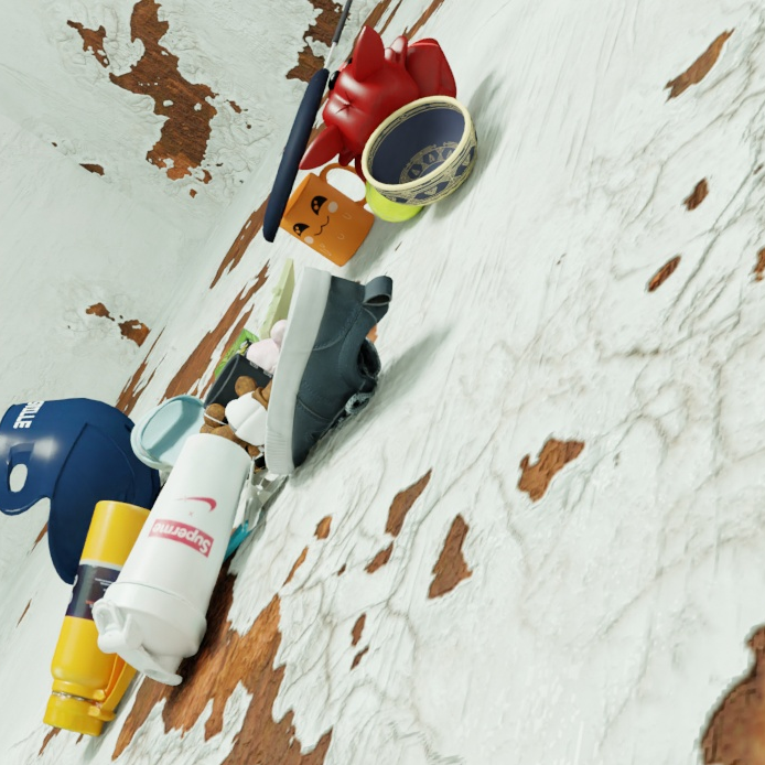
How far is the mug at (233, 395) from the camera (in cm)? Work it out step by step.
Edge pixels: (242, 353), (242, 445)
Actual size across the view ~ 10.1 cm
Apparent size = 445 - 353 = 92 px
Focal length ~ 1010 px
Depth = focal length * actual size / apparent size = 1010 * 10.1 / 92 = 110.9 cm
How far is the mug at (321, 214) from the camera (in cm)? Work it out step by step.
Edge pixels: (294, 188), (367, 236)
Actual size across the view ~ 10.8 cm
Apparent size = sqrt((367 - 294)**2 + (236 - 188)**2) = 87 px
Depth = focal length * actual size / apparent size = 1010 * 10.8 / 87 = 125.4 cm
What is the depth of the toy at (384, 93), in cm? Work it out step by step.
Edge pixels: (300, 168), (437, 42)
Actual size across the view ~ 19.7 cm
Apparent size = sqrt((437 - 300)**2 + (168 - 42)**2) = 186 px
Depth = focal length * actual size / apparent size = 1010 * 19.7 / 186 = 107.0 cm
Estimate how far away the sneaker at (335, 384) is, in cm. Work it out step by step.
Edge pixels: (319, 269), (288, 474)
Actual size across the view ~ 17.6 cm
Apparent size = sqrt((319 - 288)**2 + (474 - 269)**2) = 207 px
Depth = focal length * actual size / apparent size = 1010 * 17.6 / 207 = 85.9 cm
